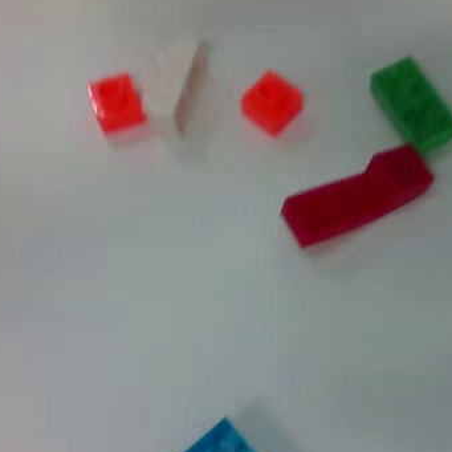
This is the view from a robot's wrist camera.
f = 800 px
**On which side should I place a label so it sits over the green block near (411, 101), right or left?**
right

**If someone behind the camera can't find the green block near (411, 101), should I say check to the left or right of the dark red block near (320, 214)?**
right

